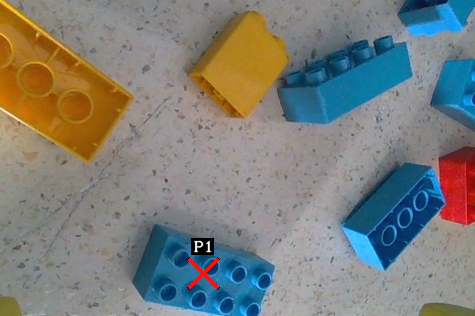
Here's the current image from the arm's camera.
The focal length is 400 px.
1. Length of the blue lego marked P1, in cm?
about 6.7 centimetres
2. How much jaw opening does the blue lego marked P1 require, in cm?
about 3.2 centimetres
